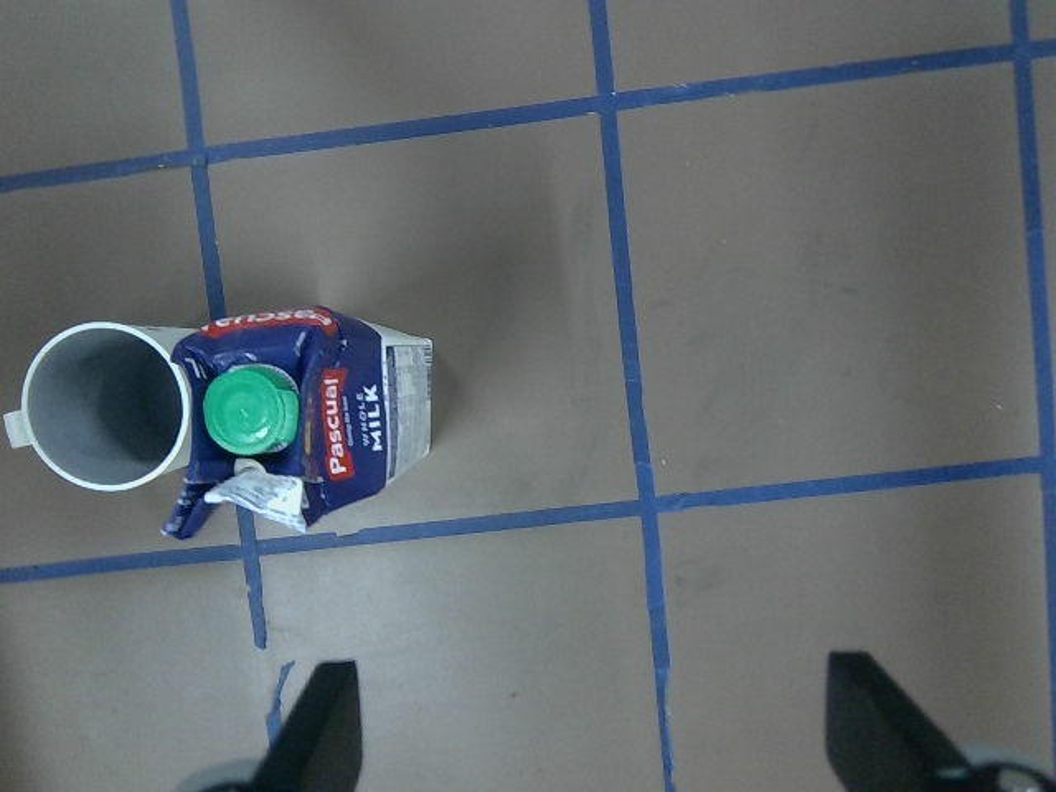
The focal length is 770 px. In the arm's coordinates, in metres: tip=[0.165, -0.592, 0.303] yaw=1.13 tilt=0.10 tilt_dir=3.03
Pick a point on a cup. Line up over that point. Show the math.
Cup: at (104, 416)
Spot straight below the gripper: (570, 484)
Error right in the image ≈ -0.259 m
Error up in the image ≈ 0.048 m
Image right, in the arm's axes = (cos(yaw), sin(yaw)) = (cos(1.13), sin(1.13)) = (0.427, 0.904)
Image up, in the arm's axes = (-sin(yaw), cos(yaw)) = (-0.904, 0.427)
Move = error right · image right + error up · image up = -0.259 · (0.427, 0.904) + 0.048 · (-0.904, 0.427) = (-0.154, -0.214) m
New position = tip + move = (0.165, -0.592) + (-0.154, -0.214) = (0.011, -0.806) m
Length of the move = √((-0.154)² + (-0.214)²) = 0.264 m
Lined up before the move (within 0.02 m)? 0.264 ≥ 0.02, so no
